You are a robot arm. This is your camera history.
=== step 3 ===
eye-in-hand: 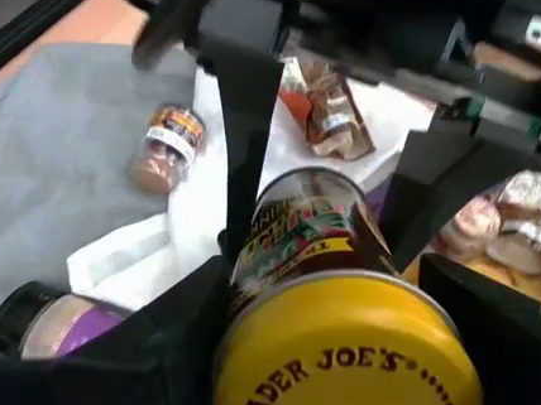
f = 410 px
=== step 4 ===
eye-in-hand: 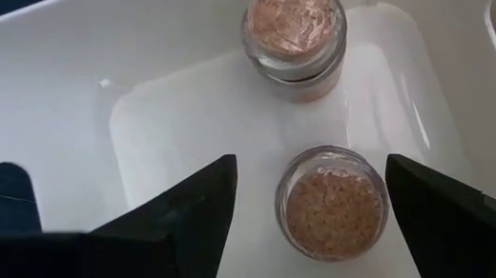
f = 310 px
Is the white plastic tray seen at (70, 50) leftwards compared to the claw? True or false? true
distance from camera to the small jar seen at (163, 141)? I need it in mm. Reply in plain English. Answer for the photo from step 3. The small jar seen at (163, 141) lies at roughly 287 mm from the camera.
